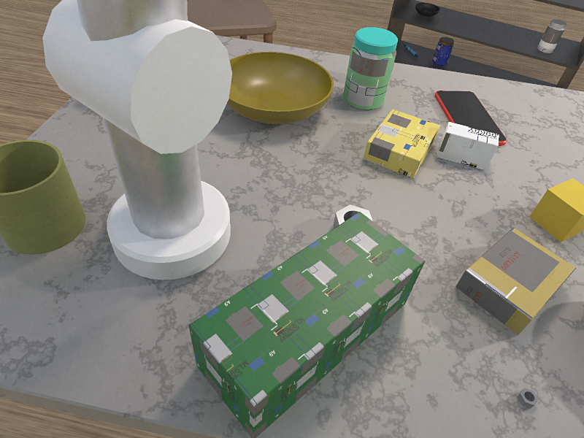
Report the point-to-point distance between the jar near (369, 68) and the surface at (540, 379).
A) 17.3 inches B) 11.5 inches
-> A
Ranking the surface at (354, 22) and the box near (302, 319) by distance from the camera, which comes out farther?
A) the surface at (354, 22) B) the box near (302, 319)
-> A
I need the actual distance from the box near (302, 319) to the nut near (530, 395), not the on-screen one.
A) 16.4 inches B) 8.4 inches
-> B
